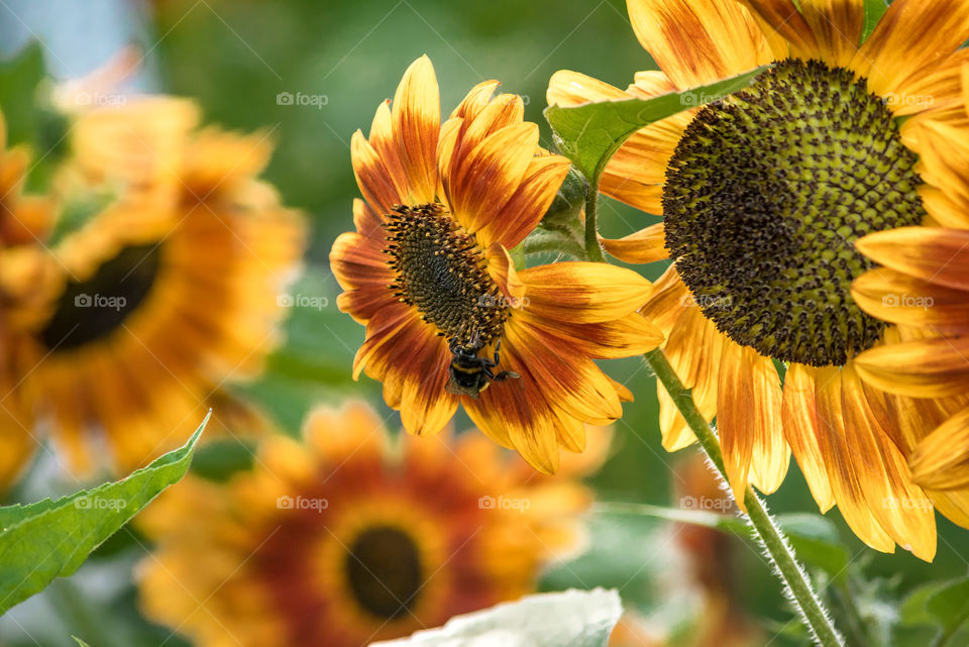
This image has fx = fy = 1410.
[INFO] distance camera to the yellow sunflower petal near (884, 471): 45.4 centimeters.
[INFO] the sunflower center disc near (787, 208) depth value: 44.0 centimeters.
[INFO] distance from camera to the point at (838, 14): 45.5 centimeters.
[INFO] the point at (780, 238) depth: 44.1 centimeters.
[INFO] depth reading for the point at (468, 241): 48.7 centimeters.
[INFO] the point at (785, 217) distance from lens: 44.0 centimeters.
